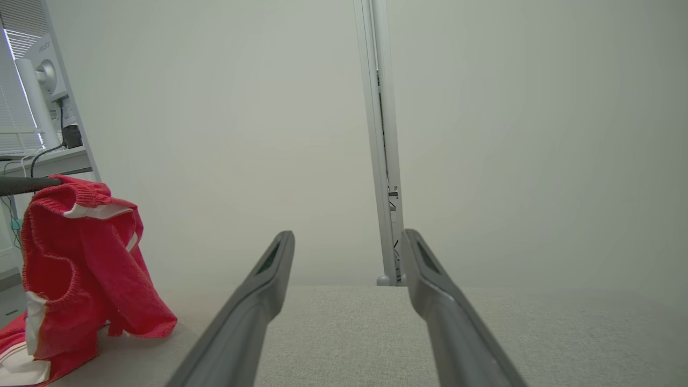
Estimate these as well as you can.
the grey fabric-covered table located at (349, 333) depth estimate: 14.4 inches
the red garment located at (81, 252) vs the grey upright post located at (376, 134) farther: the grey upright post
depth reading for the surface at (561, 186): 23.8 inches
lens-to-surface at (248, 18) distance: 26.1 inches
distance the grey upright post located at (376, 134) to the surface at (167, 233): 30.8 inches
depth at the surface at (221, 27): 26.6 inches
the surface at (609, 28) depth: 20.1 inches
